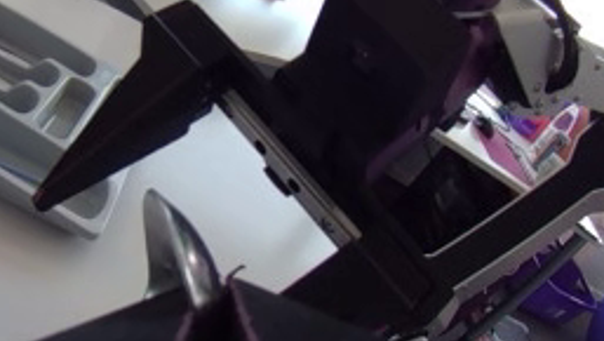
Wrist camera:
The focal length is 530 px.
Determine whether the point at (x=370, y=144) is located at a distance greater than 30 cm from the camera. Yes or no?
no
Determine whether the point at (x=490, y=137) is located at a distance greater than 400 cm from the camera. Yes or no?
no
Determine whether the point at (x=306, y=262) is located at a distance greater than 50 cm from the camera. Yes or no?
yes
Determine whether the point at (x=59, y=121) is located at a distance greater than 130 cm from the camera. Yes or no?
no
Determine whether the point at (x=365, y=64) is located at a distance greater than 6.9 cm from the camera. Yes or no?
yes
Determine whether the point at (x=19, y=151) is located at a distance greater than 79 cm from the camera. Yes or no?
no
